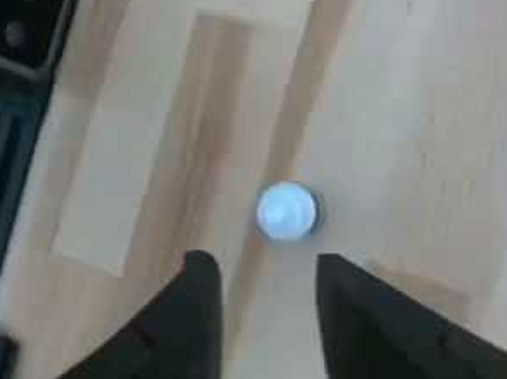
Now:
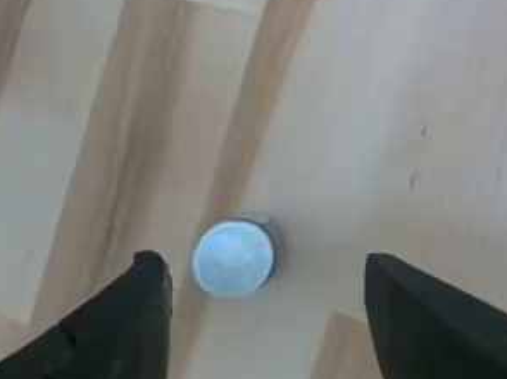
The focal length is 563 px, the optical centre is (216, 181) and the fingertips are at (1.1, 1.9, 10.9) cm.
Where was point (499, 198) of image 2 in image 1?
[492, 168]
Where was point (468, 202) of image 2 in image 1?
[467, 172]
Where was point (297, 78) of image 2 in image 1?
[332, 79]
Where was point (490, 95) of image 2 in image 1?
[484, 89]
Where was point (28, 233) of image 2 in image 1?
[120, 204]
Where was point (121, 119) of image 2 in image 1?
[193, 115]
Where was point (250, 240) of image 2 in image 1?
[298, 199]
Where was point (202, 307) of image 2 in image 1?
[262, 247]
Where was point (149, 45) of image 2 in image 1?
[215, 56]
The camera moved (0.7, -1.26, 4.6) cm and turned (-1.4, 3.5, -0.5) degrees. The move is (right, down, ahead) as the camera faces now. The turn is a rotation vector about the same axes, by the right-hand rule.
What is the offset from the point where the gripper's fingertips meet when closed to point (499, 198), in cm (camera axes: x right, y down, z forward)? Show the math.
In image 1: (492, 168)
Lens distortion: small
Without the rotation = (492, 168) rotated by (1.4, -3.5, 0.5) degrees = (451, 157)
Parallax in x = 451 - 499 = -48 px
Pixels from centre = 451 - 216 = 235 px
Depth = (focal length × move right - pixels from centre × move ahead) / parallax = (563 × 0.7 - 235 × 4.6) / (-48) = (394.1 - 1081) / (-48) = -686.9 / (-48) = 14.3 cm
Right of the camera = (x - centre x) × depth / focal length = (499 - 216) × 14.3 / 563 = 7.2 cm
Down from the camera = (y - centre y) × depth / focal length = (198 - 181) × 14.3 / 563 = 0.4 cm
From the fingertips = (right, down, depth) - fingertips = (7.2, 0.4, 14.3) - (1.1, 1.9, 10.9) = (6.1, -1.5, 3.4) cm
Between the fingers? no
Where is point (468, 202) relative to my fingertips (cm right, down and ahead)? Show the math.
In image 1: (467, 172)
Lens distortion: small
Without the rotation = (467, 172) rotated by (1.4, -3.5, 0.5) degrees = (427, 161)
Parallax in x = 427 - 468 = -41 px
Pixels from centre = 427 - 216 = 211 px
Depth = (focal length × move right - pixels from centre × move ahead) / parallax = (563 × 0.7 - 211 × 4.6) / (-41) = (394.1 - 970.6) / (-41) = -576.5 / (-41) = 14.1 cm
Right of the camera = (x - centre x) × depth / focal length = (468 - 216) × 14.1 / 563 = 6.3 cm
Down from the camera = (y - centre y) × depth / focal length = (202 - 181) × 14.1 / 563 = 0.5 cm
From the fingertips = (right, down, depth) - fingertips = (6.3, 0.5, 14.1) - (1.1, 1.9, 10.9) = (5.2, -1.4, 3.2) cm
Between the fingers? no
